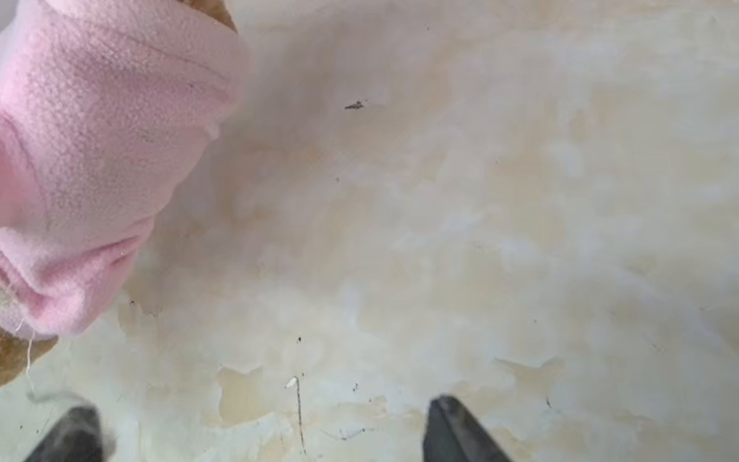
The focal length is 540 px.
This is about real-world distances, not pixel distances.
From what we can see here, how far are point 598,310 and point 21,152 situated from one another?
24.5 centimetres

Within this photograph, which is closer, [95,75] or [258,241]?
[95,75]

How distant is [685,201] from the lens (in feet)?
0.93

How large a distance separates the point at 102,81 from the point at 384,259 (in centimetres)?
19.5

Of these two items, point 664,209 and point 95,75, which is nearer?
point 95,75

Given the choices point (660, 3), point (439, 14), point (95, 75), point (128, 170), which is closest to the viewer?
point (95, 75)

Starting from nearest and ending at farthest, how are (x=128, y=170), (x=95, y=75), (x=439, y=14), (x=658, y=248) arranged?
(x=95, y=75), (x=128, y=170), (x=658, y=248), (x=439, y=14)

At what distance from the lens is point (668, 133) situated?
30.2cm

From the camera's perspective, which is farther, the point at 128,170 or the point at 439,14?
the point at 439,14

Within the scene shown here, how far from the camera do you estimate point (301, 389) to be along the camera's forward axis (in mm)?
303

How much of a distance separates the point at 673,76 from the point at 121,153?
28.6 centimetres

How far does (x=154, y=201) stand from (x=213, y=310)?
0.533ft

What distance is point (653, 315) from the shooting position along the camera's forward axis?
0.27m

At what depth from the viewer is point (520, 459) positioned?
0.848ft

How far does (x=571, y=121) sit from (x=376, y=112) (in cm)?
12.0

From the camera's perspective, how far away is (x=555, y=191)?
30.7 centimetres

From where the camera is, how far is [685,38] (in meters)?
0.32

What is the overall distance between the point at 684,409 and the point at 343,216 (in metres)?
0.18

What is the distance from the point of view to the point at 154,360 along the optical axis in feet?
1.13

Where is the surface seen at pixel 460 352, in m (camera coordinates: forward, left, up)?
(0.286, -0.038, -0.050)

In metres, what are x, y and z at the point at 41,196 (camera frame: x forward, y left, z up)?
(0.164, 0.109, 0.010)

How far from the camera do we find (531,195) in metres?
0.31

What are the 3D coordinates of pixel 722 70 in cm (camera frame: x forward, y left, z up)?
(30.7, -17.4, 8.0)
